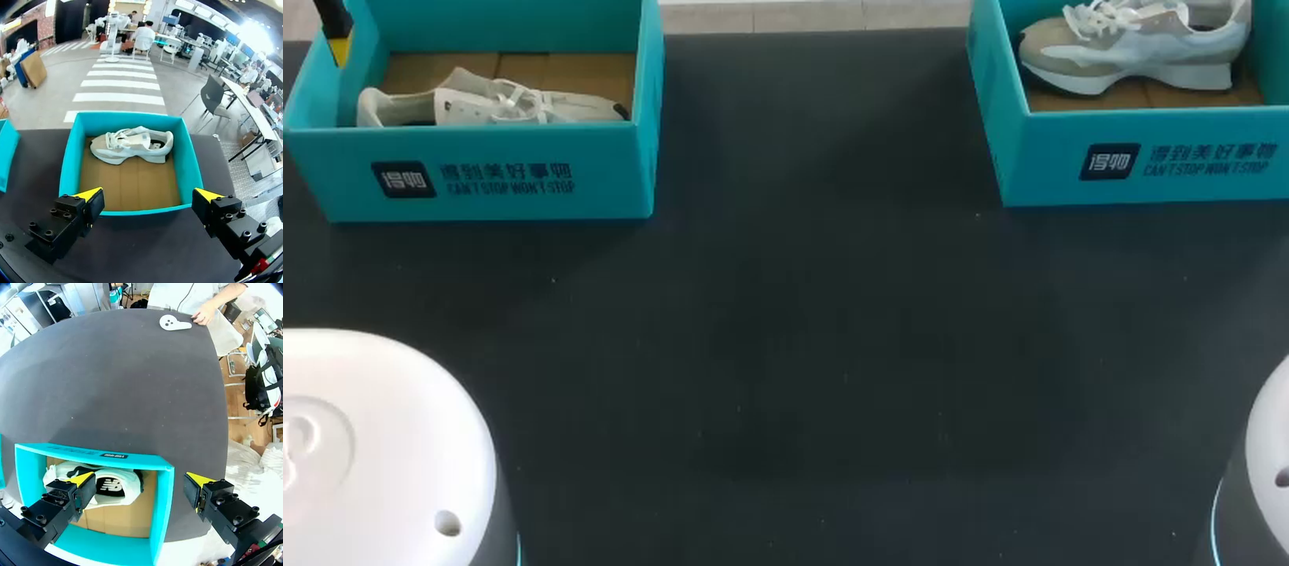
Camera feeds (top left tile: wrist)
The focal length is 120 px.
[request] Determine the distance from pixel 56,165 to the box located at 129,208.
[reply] 318 millimetres
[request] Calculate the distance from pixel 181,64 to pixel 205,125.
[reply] 2740 millimetres
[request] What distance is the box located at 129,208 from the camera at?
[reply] 359 millimetres
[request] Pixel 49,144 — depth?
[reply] 431 millimetres
